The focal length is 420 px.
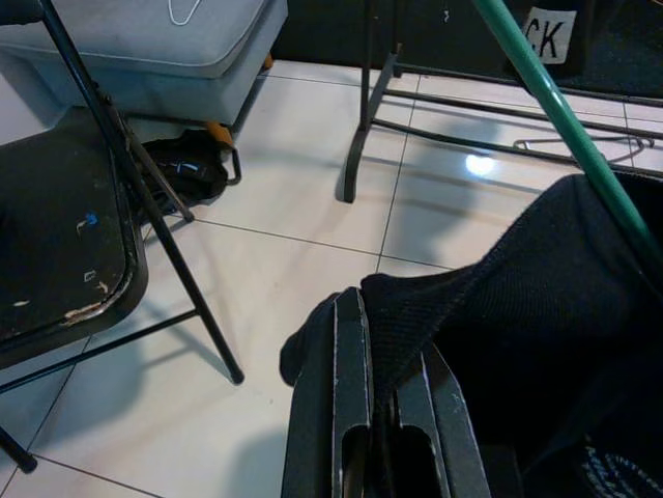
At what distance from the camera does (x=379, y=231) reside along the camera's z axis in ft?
3.294

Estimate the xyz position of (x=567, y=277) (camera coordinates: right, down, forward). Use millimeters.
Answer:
(56, 7, 102)

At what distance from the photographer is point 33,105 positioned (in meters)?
1.048

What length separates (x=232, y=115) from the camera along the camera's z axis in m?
1.008

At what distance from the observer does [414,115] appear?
1.207m

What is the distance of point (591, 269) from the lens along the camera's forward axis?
103 millimetres

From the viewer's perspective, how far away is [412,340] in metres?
0.077

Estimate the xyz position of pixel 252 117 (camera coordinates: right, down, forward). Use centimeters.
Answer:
(-24.5, -38.0, 124.2)

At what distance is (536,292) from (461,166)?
1062mm

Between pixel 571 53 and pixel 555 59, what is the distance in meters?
0.017

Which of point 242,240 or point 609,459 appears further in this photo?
point 242,240

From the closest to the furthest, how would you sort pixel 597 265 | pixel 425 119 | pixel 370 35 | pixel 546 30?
1. pixel 597 265
2. pixel 546 30
3. pixel 370 35
4. pixel 425 119

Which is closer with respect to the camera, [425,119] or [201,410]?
[201,410]

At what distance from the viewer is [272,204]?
1062 millimetres

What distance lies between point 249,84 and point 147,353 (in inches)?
26.61

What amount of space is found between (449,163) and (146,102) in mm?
760

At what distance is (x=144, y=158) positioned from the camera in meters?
0.767

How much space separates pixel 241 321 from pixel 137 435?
291 mm

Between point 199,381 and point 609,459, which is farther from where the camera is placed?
point 199,381

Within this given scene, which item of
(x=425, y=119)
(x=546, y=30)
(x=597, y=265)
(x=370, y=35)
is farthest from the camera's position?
(x=425, y=119)

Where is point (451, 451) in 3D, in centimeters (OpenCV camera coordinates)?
(1.7, 3.1, 6.3)

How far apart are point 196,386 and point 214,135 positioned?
62.0 cm

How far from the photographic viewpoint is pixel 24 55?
917 millimetres
